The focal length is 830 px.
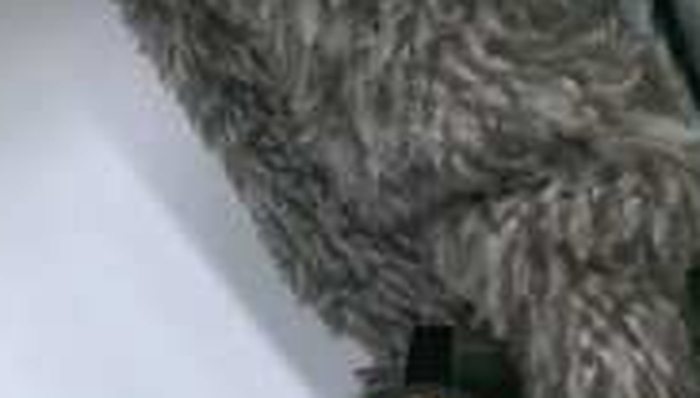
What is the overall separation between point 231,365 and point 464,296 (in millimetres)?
88

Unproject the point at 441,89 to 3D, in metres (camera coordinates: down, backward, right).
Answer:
(-0.011, -0.087, 0.010)

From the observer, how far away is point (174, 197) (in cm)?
18.5

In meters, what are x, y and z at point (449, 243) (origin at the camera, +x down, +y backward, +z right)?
(0.005, -0.088, 0.011)

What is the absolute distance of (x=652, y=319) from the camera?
0.07 m

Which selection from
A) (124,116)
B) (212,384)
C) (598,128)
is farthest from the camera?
(124,116)

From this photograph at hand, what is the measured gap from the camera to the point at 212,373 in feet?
0.54

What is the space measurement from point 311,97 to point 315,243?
20 millimetres

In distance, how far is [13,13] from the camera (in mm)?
224

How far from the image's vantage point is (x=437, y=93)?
0.09 m

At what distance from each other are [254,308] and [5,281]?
2.24 inches

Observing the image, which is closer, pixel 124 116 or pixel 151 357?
pixel 151 357

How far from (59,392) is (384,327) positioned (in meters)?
0.09

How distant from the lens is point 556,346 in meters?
0.08

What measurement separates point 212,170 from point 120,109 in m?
0.03

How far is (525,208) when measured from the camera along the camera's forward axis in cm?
8.2

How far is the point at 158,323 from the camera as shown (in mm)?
173

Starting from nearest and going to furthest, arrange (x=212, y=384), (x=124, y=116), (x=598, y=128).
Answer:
(x=598, y=128) → (x=212, y=384) → (x=124, y=116)

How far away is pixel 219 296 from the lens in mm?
171

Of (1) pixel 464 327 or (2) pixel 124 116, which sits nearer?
(1) pixel 464 327

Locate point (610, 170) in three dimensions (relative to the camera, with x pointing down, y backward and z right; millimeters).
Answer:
(-3, -81, 26)
